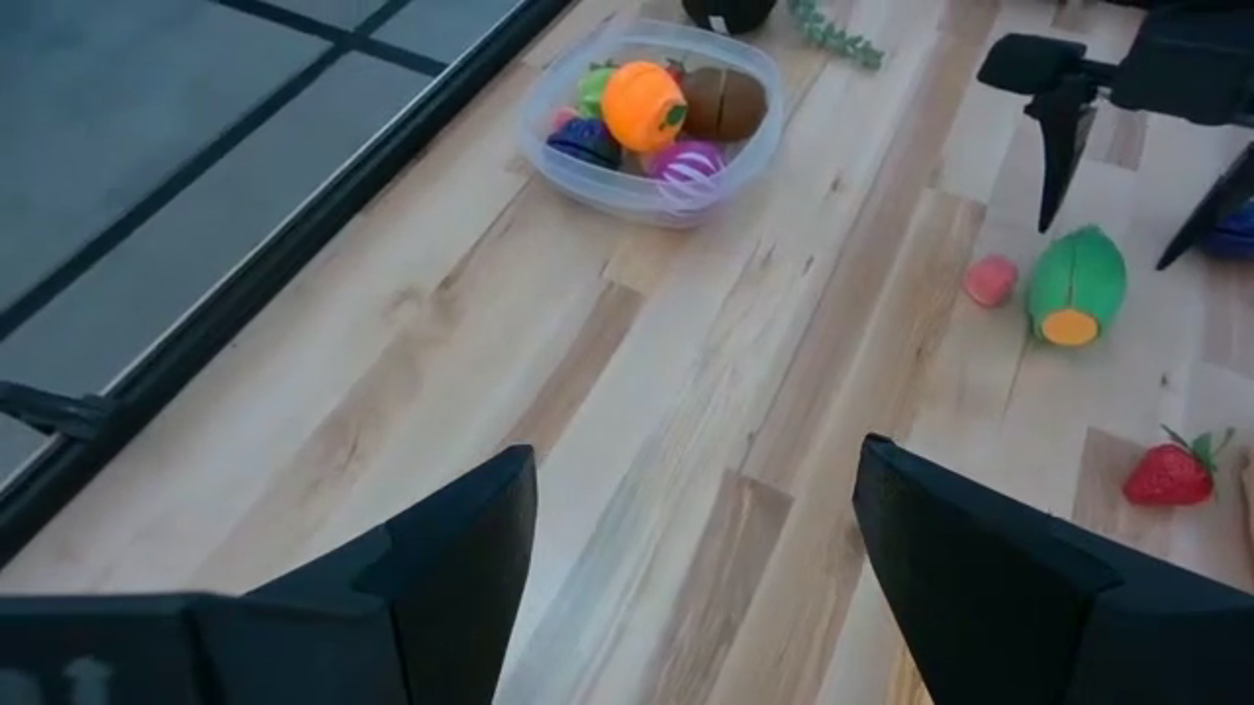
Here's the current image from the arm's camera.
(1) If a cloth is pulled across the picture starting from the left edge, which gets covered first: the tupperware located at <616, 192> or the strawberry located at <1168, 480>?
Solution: the tupperware
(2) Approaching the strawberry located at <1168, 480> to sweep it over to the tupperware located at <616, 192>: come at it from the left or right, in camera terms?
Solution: right
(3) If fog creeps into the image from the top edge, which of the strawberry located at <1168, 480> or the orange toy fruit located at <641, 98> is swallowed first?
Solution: the orange toy fruit
